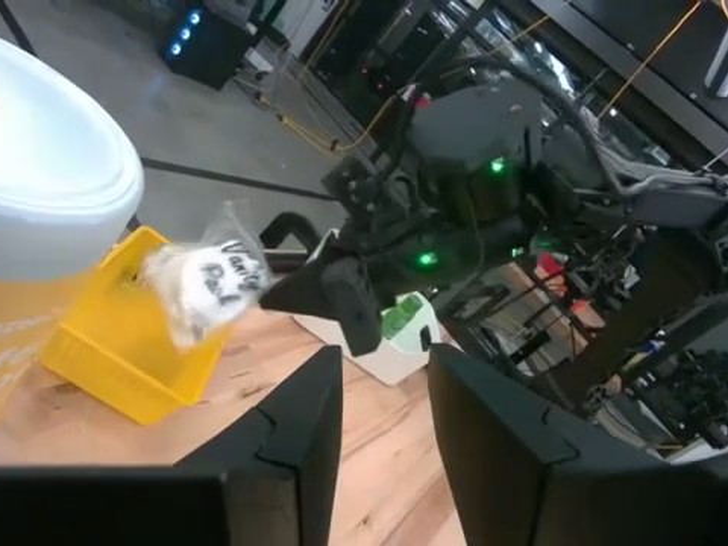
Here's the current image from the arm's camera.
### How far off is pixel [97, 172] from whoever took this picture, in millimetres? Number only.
173

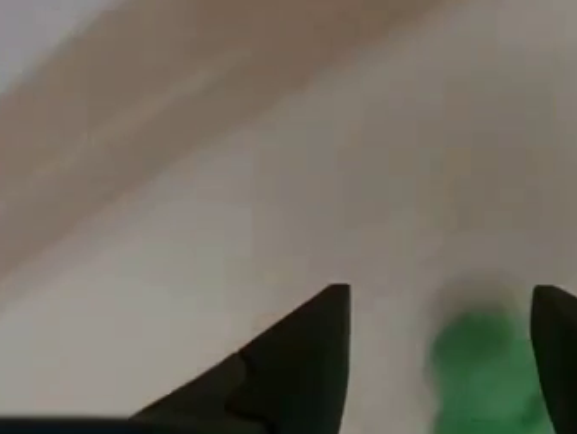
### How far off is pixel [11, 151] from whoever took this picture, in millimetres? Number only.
147

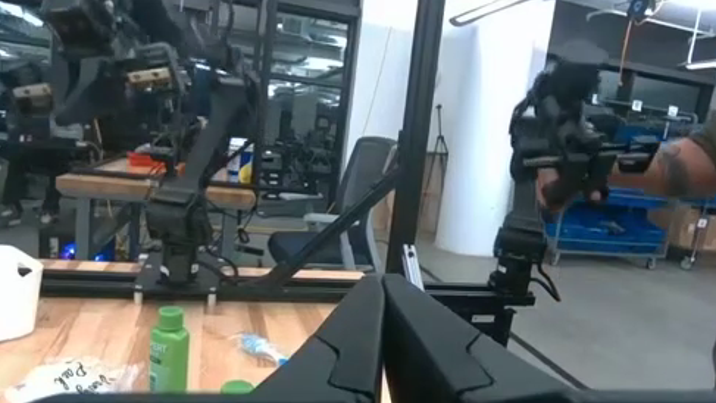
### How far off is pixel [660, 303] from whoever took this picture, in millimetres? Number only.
4072

